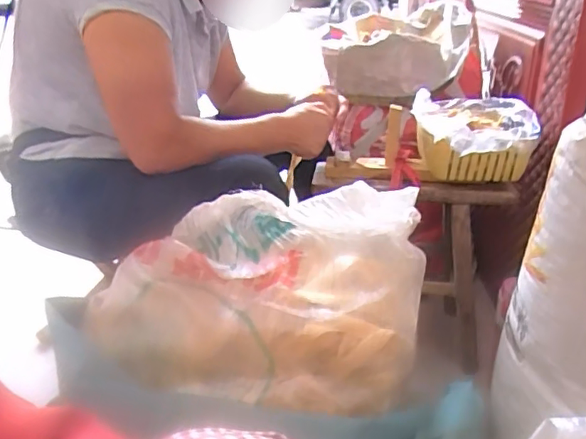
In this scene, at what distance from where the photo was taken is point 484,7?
4.184ft

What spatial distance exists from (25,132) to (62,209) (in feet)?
0.429

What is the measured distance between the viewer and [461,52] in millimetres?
1130

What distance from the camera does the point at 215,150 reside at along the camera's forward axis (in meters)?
0.806

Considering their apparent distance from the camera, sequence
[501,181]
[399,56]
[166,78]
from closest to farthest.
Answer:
[166,78], [501,181], [399,56]

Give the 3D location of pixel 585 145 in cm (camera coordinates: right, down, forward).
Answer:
(27.7, -7.0, 50.6)

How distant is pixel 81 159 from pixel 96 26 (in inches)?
8.54

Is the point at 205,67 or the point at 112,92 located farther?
the point at 205,67

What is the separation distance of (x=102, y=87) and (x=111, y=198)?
17.4cm

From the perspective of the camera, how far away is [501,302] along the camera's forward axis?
0.910 metres

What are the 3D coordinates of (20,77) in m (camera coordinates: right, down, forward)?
(-0.409, -0.214, 0.864)

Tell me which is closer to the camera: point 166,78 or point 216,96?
point 166,78

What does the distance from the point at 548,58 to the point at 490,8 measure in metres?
0.370

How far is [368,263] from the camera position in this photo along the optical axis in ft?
2.346

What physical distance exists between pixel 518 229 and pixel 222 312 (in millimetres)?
726

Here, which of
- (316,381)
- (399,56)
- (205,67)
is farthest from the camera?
(399,56)

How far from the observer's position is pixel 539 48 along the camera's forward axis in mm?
979

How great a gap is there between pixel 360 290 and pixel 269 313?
0.121m

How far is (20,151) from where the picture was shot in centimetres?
89.4

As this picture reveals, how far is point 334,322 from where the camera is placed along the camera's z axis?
2.054ft

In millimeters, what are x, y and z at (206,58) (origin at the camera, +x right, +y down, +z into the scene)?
(-151, -283, 988)

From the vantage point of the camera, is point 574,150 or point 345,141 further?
point 345,141

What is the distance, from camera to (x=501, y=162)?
2.849 ft
